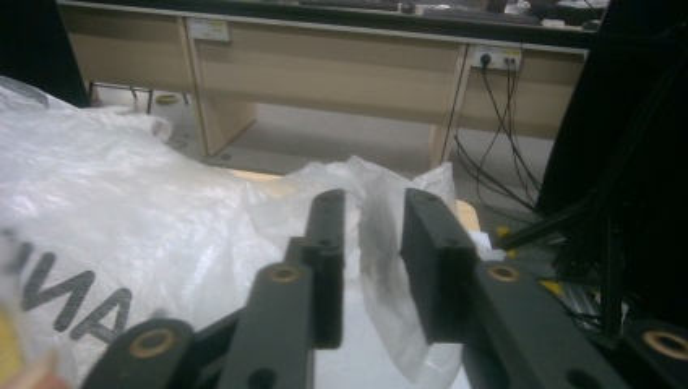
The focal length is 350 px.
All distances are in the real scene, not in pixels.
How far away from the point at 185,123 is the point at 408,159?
1.390 meters

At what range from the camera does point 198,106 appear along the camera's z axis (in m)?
1.731

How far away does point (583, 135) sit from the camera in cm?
109.3

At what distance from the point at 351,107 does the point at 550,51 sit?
0.820 metres

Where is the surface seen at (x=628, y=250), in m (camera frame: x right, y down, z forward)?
(0.880, 0.172, 1.080)

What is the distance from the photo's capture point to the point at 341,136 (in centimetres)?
222.7

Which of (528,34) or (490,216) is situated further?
(490,216)

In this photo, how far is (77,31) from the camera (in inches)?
64.46

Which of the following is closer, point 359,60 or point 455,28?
point 455,28

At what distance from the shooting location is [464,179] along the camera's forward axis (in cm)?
182.6

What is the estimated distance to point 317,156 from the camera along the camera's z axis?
6.584 ft

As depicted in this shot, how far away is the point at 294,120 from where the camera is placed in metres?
2.396

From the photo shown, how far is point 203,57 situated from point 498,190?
1.547 m

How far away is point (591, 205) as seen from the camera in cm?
111.2

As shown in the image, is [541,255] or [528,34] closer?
[528,34]

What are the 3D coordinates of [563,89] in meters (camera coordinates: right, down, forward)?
(0.862, -0.411, 1.371)

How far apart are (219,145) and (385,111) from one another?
3.083 ft
